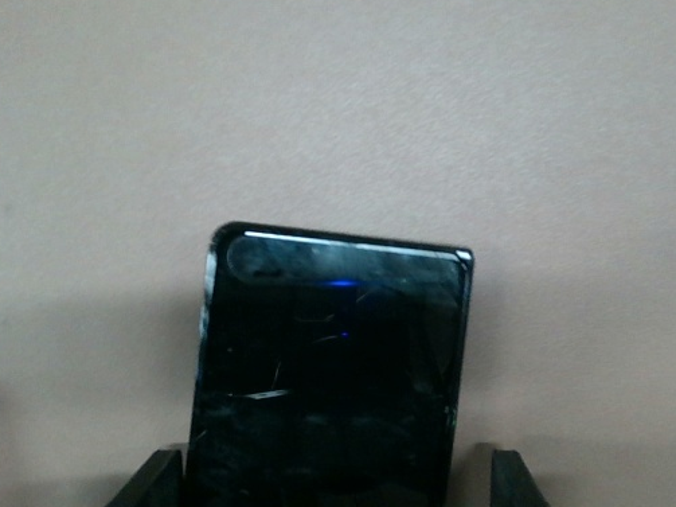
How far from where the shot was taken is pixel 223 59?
0.15 m

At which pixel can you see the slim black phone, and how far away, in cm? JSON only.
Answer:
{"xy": [327, 406], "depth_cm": 13.7}

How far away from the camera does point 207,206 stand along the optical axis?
0.489 ft

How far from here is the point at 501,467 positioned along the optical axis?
0.13m

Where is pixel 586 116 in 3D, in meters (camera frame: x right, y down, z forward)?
(0.071, -0.039, 0.145)

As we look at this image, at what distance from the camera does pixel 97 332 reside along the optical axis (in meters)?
0.15

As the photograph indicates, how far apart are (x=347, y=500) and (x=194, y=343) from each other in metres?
0.06

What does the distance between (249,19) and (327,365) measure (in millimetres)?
97

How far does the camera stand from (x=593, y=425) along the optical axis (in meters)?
0.15

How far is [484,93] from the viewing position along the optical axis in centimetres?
14.6

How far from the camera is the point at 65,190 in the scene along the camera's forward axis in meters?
0.15

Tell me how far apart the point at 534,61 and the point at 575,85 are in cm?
1.4

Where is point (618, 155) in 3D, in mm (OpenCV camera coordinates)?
(81, -28, 145)

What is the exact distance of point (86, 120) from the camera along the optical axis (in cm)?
14.9

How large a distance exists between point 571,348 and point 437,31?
99mm
